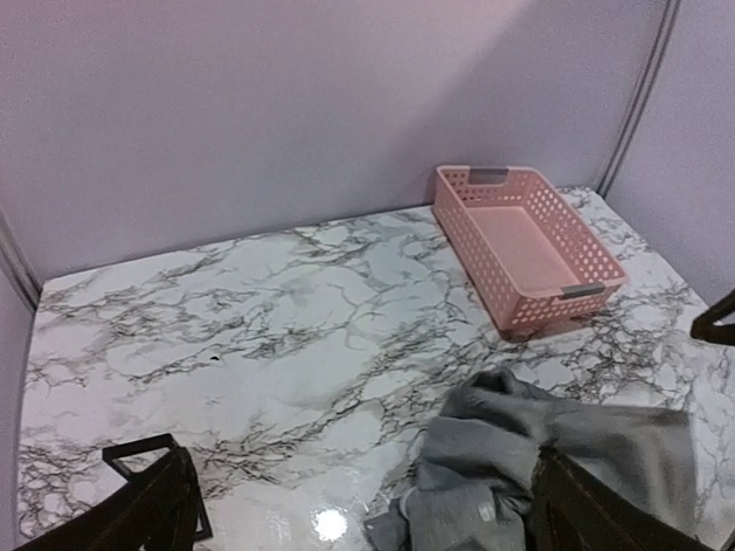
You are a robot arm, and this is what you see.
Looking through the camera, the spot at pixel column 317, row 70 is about 456 mm away.
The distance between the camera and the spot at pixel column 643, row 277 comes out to 621 mm.
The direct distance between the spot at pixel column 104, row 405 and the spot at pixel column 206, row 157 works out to 334 mm.
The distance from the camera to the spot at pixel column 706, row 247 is 626 mm.
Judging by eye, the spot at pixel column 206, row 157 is 480 mm from the camera.
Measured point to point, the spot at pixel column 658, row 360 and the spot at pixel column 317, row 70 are 637 mm apart.
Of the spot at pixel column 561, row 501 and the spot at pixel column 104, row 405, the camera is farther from the spot at pixel column 104, row 405.
